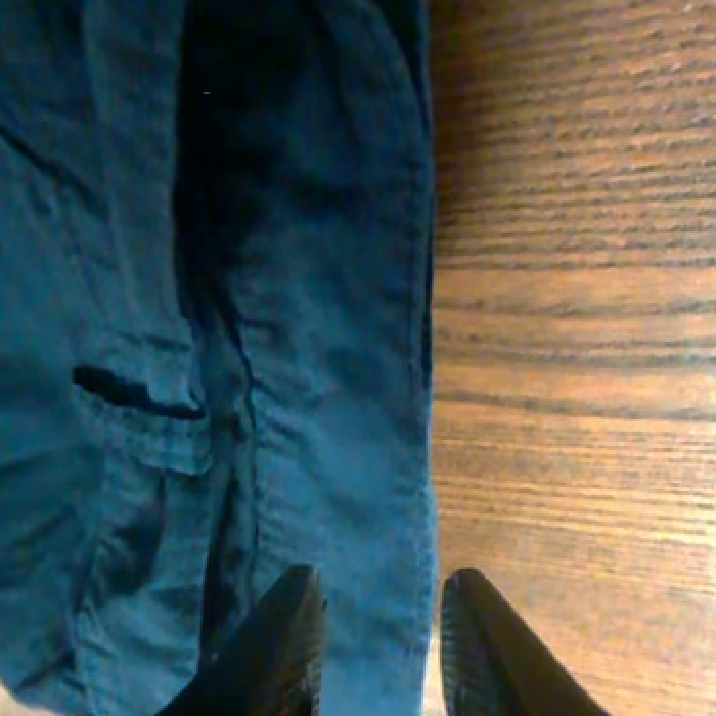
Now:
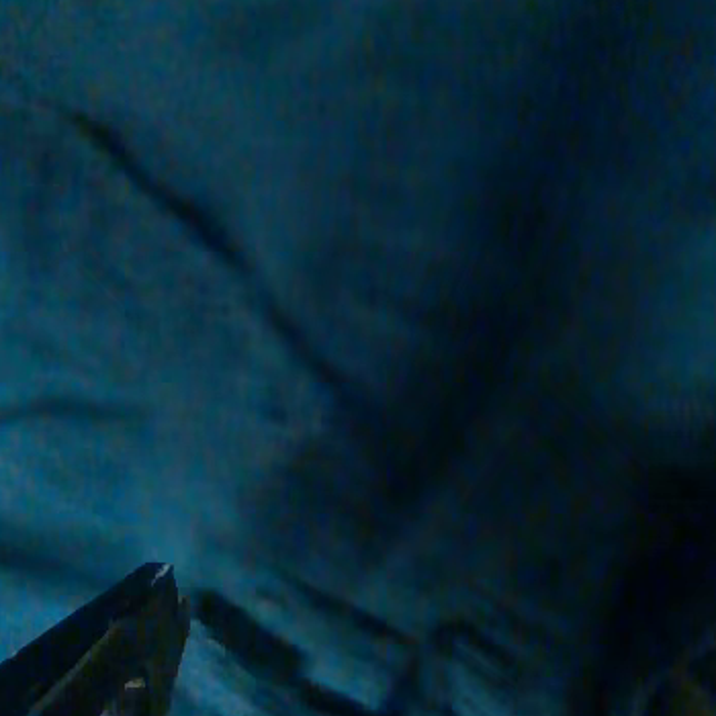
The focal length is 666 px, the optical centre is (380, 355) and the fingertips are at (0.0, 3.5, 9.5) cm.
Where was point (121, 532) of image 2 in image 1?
[21, 349]
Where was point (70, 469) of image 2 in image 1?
out of view
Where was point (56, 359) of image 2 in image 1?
out of view
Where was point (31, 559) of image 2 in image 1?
out of view
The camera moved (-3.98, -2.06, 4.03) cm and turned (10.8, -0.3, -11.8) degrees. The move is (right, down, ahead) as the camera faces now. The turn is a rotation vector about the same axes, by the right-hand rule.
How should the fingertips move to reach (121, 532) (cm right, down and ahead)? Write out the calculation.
Match in image 1: (21, 349)
Lens distortion: small
Corrected for the turn = (21, 349) rotated by (-10.8, 0.3, 11.8) degrees = (19, 401)
Parallax in y = 401 - 532 = -131 px
Pixels from centre = 401 - 355 = 46 px
Depth = (focal length * move down - pixels from centre * move ahead) / parallax = (666 * (-2.06) - 46 * 4.03) / (-131) = (-1371.96 - 185.38) / (-131) = -1557.34 / (-131) = 11.9 cm
Right of the camera = (x - centre x) * depth / focal length = (121 - 380) * 11.9 / 666 = -4.6 cm
Down from the camera = (y - centre y) * depth / focal length = (532 - 355) * 11.9 / 666 = 3.2 cm
Offset = (right, down, depth) - fingertips = (-4.6, 3.2, 11.9) - (0.0, 3.5, 9.5) = (-4.6, -0.3, 2.4) cm
If I closed now, would that point be between the fingertips? no
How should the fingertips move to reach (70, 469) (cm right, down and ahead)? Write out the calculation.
Match in image 1: out of view, so can't triangulate
Depth: about 12.0 cm
Right of the camera = (x - centre x) * depth / focal length = (70 - 380) * 12.0 / 666 = -5.6 cm
Down from the camera = (y - centre y) * depth / focal length = (469 - 355) * 12.0 / 666 = 2.1 cm
Offset = (right, down, depth) - fingertips = (-5.6, 2.1, 12.0) - (0.0, 3.5, 9.5) = (-5.6, -1.4, 2.5) cm
If I closed now, would that point be between the fingertips? no
